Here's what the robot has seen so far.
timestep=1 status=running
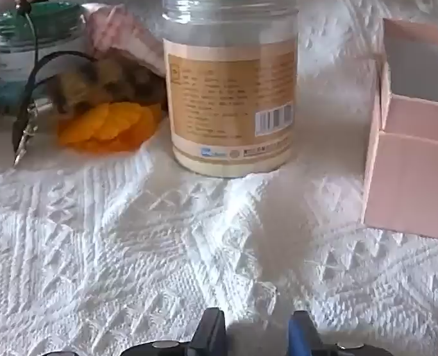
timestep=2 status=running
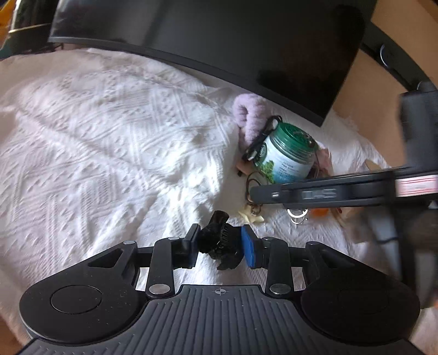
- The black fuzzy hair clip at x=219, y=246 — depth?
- around 131 millimetres
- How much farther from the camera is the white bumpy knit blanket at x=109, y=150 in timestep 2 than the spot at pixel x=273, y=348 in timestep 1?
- 52 millimetres
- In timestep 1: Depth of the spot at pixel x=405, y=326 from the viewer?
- around 168 millimetres
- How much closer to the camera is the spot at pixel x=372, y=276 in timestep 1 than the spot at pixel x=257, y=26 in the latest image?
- 78 millimetres
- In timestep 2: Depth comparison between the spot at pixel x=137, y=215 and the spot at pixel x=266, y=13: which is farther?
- the spot at pixel x=266, y=13
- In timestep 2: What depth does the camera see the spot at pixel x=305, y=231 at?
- around 247 millimetres
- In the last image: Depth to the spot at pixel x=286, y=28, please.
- around 267 millimetres
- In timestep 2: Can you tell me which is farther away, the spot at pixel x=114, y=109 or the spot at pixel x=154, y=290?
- the spot at pixel x=114, y=109
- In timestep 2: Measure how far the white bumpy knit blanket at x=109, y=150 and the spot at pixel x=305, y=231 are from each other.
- around 262 millimetres
